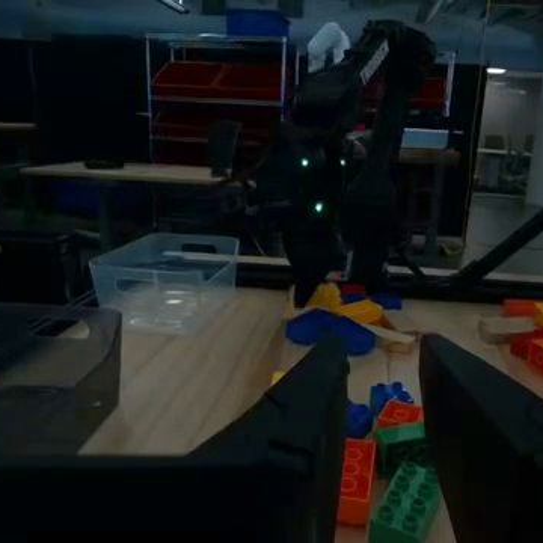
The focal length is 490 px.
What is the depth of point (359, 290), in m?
0.726
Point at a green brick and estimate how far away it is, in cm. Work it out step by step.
Position in the image: (406, 512)
Opposite edges: (384, 499), (432, 519)
Size in pixels = √((432 - 384)² + (519 - 499)²) = 52 px
Actual size ≈ 3.3 cm
Depth = focal length × actual size / size in pixels = 490 × 3.3 / 52 = 31.1 cm
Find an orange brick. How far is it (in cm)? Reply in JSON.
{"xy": [359, 447], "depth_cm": 36.8}
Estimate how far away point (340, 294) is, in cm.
70.4
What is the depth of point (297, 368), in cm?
8.6
